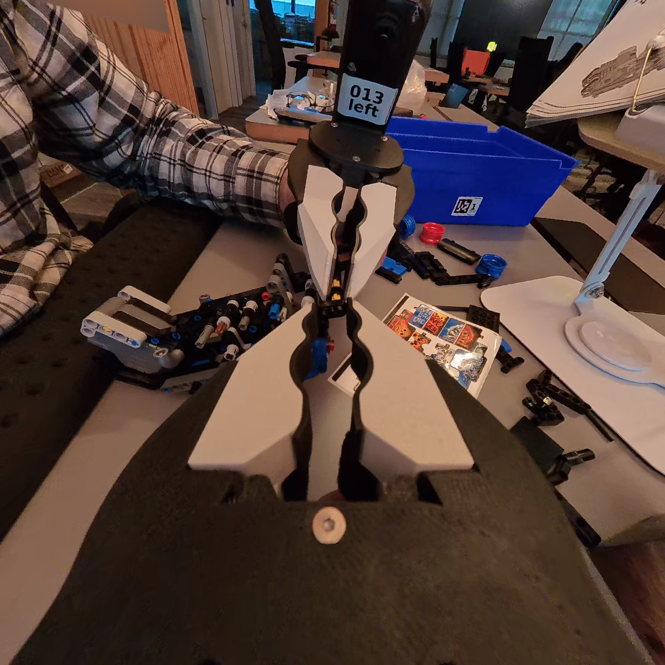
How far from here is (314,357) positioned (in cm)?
16.1

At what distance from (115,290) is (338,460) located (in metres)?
0.24

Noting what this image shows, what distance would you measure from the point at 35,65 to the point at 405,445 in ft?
1.33

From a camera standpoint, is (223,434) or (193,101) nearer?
(223,434)

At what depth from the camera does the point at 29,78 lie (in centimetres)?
23.8

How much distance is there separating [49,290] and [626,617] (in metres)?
0.44

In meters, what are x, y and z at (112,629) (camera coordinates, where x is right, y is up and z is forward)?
(-0.030, -0.041, 0.038)

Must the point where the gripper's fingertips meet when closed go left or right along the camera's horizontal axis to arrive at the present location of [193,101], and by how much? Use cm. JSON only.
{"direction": "left", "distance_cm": 33.2}

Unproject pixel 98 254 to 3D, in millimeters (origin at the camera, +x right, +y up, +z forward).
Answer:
(-236, 79, 282)

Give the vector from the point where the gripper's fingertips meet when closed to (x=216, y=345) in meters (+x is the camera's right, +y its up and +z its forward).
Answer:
(-0.076, -0.023, 0.029)

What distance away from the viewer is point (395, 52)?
0.17 meters

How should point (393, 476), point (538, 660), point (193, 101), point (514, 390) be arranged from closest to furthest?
point (538, 660), point (393, 476), point (514, 390), point (193, 101)

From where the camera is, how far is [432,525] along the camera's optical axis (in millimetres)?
49

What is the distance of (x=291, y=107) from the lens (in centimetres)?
75.5

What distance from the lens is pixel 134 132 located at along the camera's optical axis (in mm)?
317

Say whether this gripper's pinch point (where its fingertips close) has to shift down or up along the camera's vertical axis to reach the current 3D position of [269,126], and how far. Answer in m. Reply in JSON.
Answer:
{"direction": "up", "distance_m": 0.477}

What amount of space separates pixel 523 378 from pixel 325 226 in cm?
22.3

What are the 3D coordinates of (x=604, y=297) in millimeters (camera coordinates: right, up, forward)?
(333, 43, 341)

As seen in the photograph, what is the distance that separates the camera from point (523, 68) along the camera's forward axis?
1984 mm

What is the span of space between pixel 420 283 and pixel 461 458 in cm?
29.6

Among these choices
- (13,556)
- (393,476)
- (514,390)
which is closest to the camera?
(393,476)

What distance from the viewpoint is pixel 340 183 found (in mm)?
187

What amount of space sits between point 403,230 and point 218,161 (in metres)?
0.25

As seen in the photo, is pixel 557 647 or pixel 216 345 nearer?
pixel 557 647

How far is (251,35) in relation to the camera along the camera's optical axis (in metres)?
4.36

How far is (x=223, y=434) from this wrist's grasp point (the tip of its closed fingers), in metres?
0.10

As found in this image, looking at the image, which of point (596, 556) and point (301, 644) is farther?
point (596, 556)
